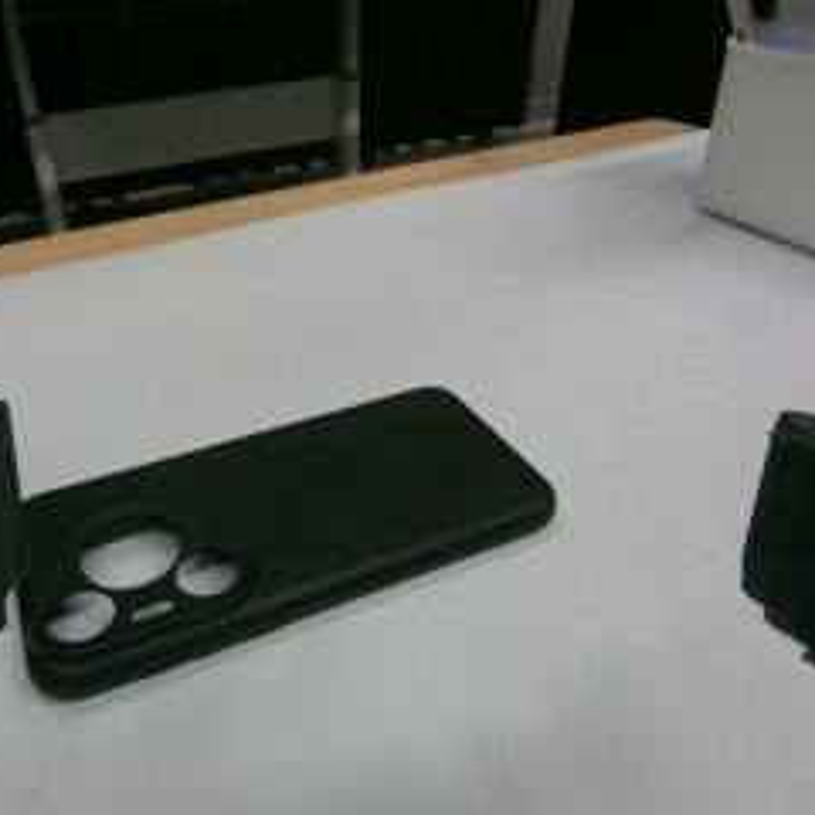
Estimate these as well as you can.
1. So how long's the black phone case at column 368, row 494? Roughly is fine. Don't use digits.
Sixteen centimetres.
